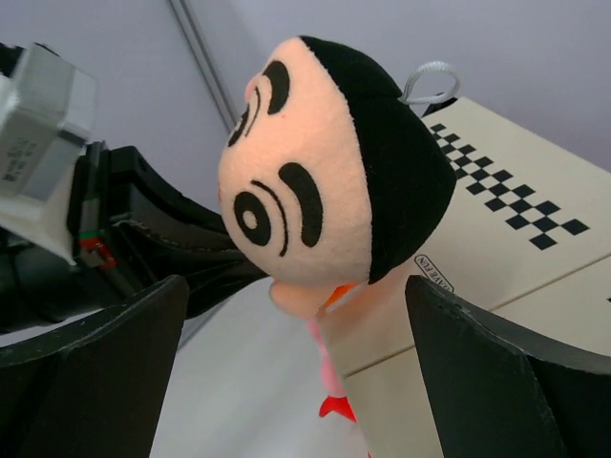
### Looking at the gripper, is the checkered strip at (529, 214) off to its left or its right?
Right

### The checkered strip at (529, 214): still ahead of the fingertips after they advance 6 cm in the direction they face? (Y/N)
Y

